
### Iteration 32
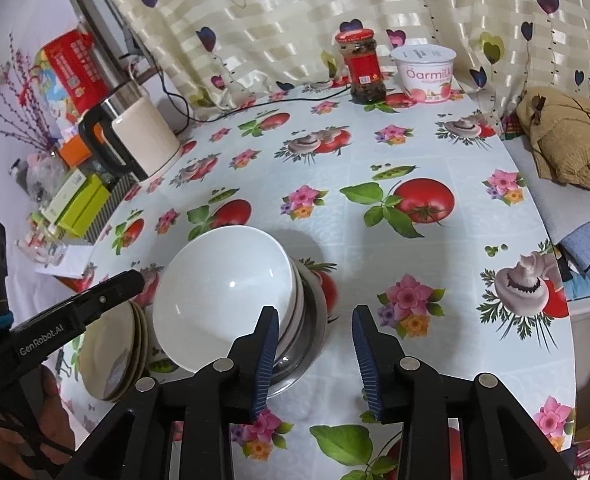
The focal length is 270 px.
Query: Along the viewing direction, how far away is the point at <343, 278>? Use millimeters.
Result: 239

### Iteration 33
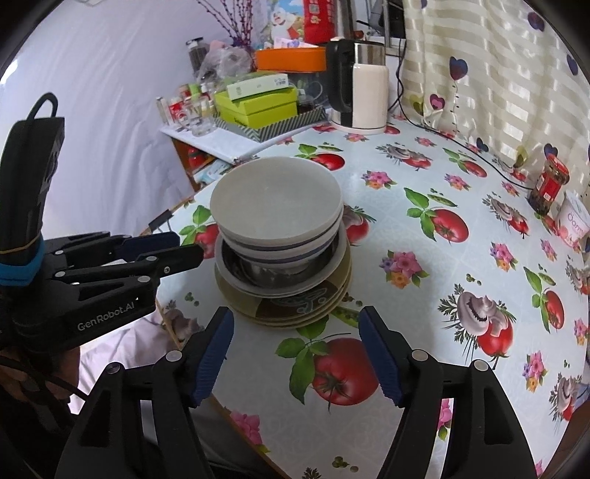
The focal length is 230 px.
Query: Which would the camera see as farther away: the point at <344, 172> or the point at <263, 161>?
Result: point at <344, 172>
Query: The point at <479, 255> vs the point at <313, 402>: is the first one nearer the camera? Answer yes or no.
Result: no
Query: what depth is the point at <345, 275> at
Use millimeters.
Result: 213

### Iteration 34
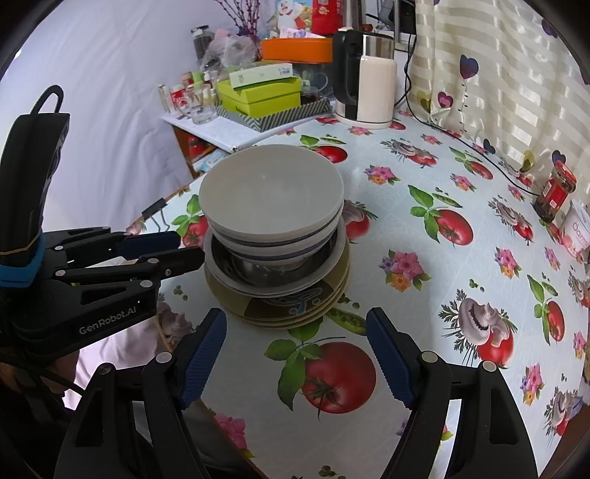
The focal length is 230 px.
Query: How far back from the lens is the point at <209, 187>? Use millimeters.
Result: 161
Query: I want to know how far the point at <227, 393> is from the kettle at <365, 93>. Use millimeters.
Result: 551
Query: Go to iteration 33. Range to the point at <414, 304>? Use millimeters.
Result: 215
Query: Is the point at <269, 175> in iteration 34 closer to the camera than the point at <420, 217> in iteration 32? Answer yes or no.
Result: yes
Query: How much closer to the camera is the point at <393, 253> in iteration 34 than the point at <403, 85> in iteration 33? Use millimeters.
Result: 195
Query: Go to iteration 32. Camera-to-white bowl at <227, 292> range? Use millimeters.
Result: 209
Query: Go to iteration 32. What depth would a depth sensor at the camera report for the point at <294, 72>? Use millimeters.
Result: 516
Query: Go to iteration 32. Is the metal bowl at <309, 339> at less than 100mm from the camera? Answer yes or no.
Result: no
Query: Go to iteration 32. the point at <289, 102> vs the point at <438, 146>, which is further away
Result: point at <289, 102>
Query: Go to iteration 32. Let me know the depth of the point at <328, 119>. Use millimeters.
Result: 421
